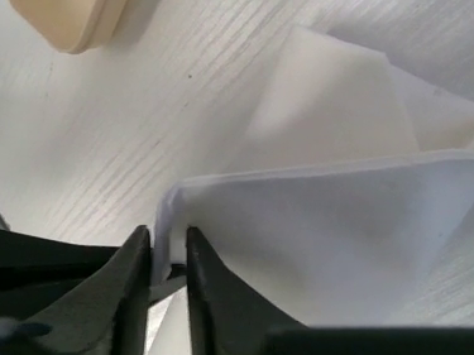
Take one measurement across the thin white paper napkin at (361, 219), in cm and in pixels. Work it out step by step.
Actual span ≈ 6.5 cm
Opposite edges: (246, 132), (428, 271)
Span in pixels = √((428 - 246)² + (271 - 132)²) = 229 px
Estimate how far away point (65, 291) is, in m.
0.133
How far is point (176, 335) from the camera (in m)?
0.217
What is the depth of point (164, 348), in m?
0.224
